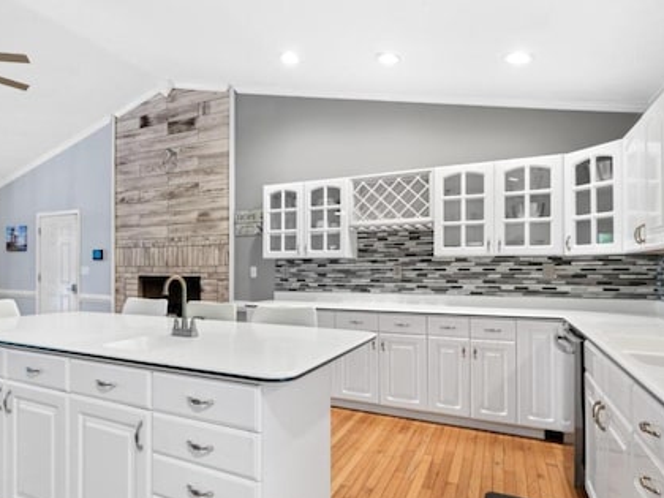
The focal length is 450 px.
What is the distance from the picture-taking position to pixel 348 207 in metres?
4.13

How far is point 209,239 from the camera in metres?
5.17

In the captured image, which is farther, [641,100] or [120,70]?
[120,70]

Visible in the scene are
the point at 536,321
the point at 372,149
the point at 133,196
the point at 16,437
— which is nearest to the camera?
the point at 16,437

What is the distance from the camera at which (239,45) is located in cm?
391

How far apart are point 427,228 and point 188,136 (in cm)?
310

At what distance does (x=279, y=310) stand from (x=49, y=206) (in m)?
5.54

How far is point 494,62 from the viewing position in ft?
11.4

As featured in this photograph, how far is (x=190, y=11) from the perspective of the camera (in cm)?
345

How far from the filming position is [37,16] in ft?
12.7

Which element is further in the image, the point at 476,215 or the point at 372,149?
the point at 372,149

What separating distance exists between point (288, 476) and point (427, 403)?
2.19 meters

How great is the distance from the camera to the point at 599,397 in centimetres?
209

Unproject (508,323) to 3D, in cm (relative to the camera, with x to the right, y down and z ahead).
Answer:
(118, 52, 331)

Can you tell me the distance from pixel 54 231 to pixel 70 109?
1859 millimetres

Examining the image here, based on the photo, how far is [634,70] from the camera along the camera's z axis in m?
3.32

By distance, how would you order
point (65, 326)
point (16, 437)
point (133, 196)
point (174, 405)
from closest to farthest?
1. point (174, 405)
2. point (16, 437)
3. point (65, 326)
4. point (133, 196)

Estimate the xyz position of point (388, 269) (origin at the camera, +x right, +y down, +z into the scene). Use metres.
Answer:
(0.49, 0.20, 4.31)

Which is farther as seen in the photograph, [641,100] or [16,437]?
[641,100]

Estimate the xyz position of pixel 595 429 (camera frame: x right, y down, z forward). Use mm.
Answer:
(1150, 809, 2171)

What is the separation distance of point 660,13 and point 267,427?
280 cm

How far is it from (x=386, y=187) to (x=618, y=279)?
1864 mm

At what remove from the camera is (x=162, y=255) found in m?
5.44
